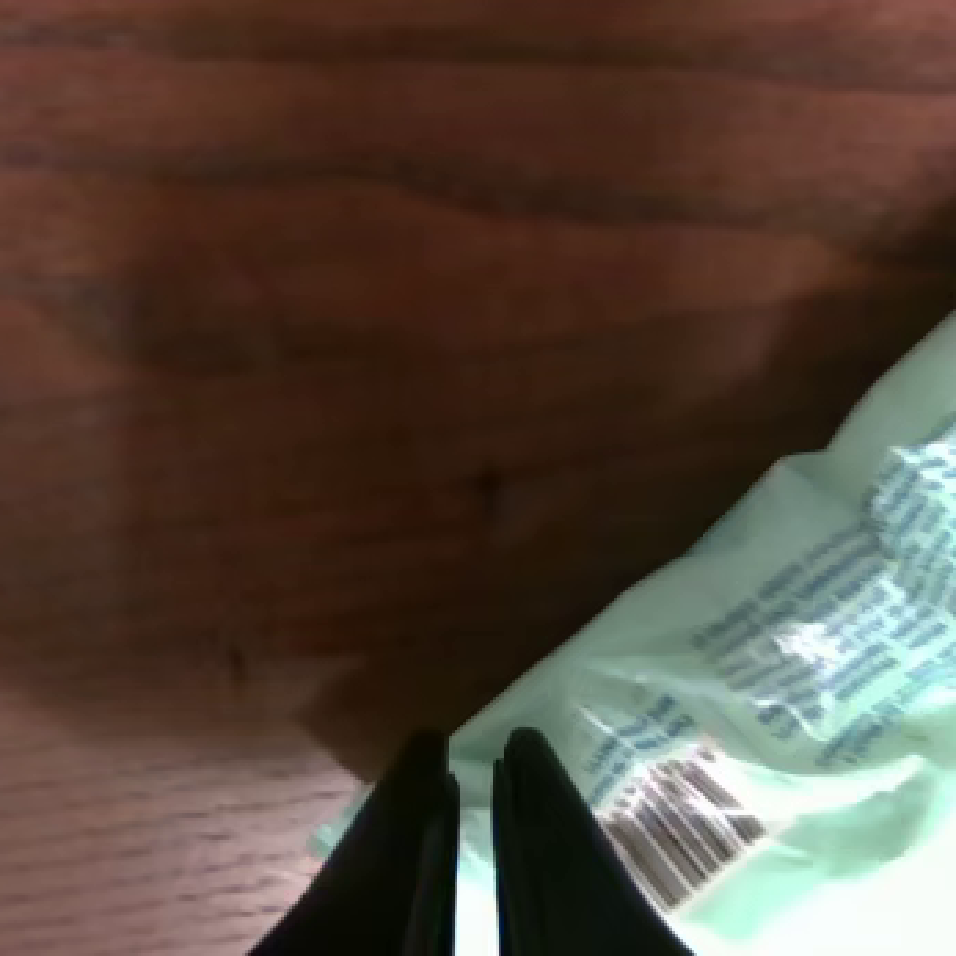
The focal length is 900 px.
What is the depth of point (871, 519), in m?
0.093
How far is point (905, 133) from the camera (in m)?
0.105
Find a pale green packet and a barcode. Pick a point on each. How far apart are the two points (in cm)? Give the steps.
Pale green packet: pixel (825, 709), depth ≈ 9.3 cm
Barcode: pixel (684, 827), depth ≈ 9.6 cm
Gap in the image plane ≈ 1.9 cm
Depth gap = 9.6 − 9.3 = 0.3 cm
Distance = √(gap in the image plane² + depth gap²) = √(1.9² + 0.3²) = 1.9 cm
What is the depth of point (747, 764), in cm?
9.4
